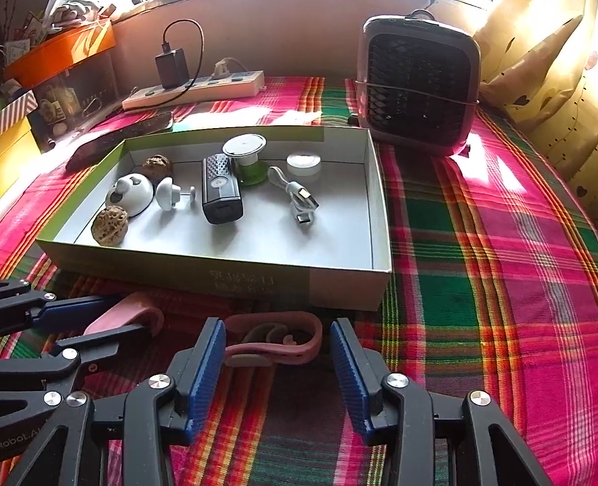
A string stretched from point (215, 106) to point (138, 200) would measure twenty-three centimetres.
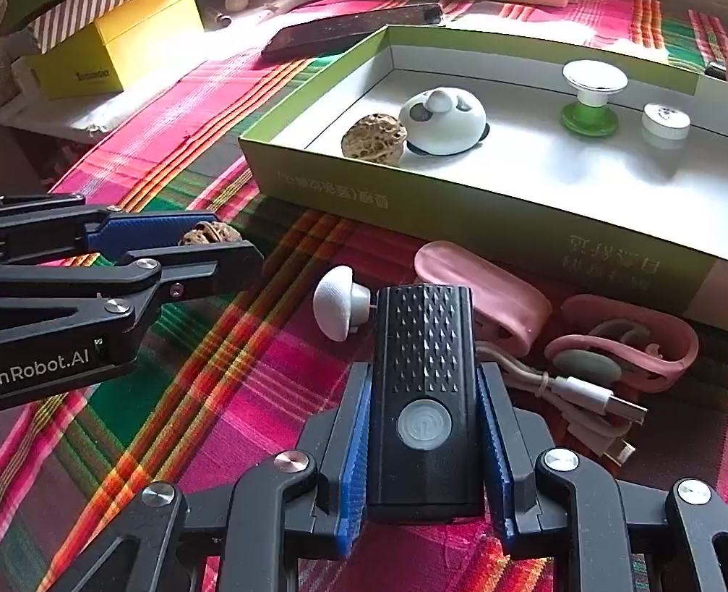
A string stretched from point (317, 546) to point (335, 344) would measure ten centimetres.
